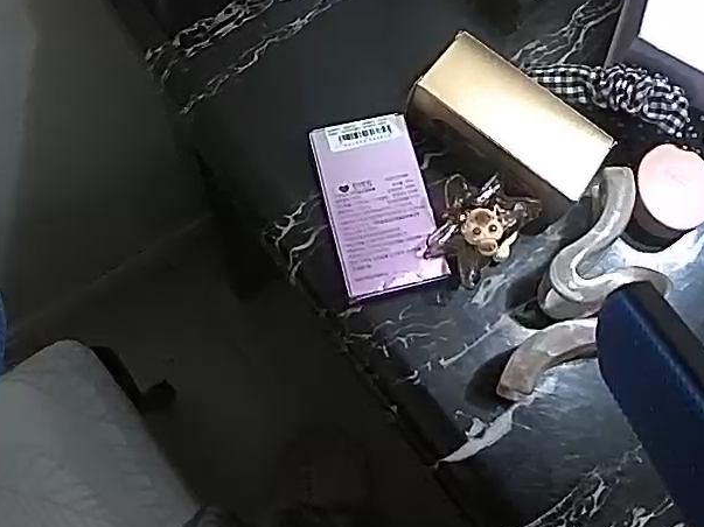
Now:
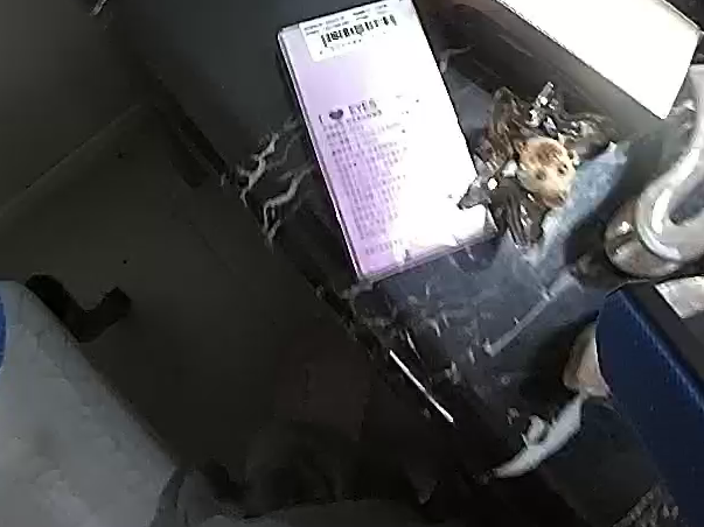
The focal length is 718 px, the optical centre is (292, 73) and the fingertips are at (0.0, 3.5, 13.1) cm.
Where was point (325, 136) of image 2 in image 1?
[335, 202]
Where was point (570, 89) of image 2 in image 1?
[513, 181]
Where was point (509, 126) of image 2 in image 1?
[463, 202]
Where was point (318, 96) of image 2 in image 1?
[332, 176]
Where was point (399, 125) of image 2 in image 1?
[387, 198]
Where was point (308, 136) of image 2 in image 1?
[324, 203]
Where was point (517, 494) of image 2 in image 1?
[459, 479]
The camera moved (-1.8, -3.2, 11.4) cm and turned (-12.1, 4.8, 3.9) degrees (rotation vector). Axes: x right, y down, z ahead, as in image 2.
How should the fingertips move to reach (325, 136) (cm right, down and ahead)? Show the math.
Match in image 1: (335, 202)
Lens distortion: small
Corrected for the turn = (335, 202) rotated by (12.1, -4.8, -3.9) degrees = (278, 48)
Shift in y = 48 − 136 = -88 px
Pixels from centre = 48 − 73 = -25 px
Depth = (focal length × move down − pixels from centre × move ahead) ÷ shift = (718 × (-3.2) − (-25) × 11.4) ÷ (-88) = (-2297.6 − (-285)) ÷ (-88) = -2012.6 ÷ (-88) = 22.9 cm
Right of the camera = (x − centre x) × depth ÷ focal length = (325 − 292) × 22.9 ÷ 718 = 1.1 cm
Down from the camera = (y − centre y) × depth ÷ focal length = (136 − 73) × 22.9 ÷ 718 = 2.0 cm
From the fingertips = (right, down, depth) − fingertips = (1.1, 2.0, 22.9) − (0.0, 3.5, 13.1) = (1.1, -1.5, 9.8) cm
Would the fingertips close on that exact spot? no
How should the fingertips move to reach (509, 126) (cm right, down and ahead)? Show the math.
Match in image 1: (463, 202)
Lens distortion: small
Corrected for the turn = (463, 202) rotated by (12.1, -4.8, -3.9) degrees = (402, 39)
Shift in x = 402 − 509 = -107 px
Pixels from centre = 402 − 292 = 110 px
Depth = (focal length × move right − pixels from centre × move ahead) ÷ shift = (718 × (-1.8) − 110 × 11.4) ÷ (-107) = (-1292.4 − 1254) ÷ (-107) = -2546.4 ÷ (-107) = 23.8 cm
Right of the camera ≈ 7.4 cm
Down from the camera ≈ 1.8 cm
From the fingertips = (right, down, depth) − fingertips = (7.4, 1.8, 23.8) − (0.0, 3.5, 13.1) = (7.4, -1.7, 10.7) cm
Would the fingertips close on that exact spot? no
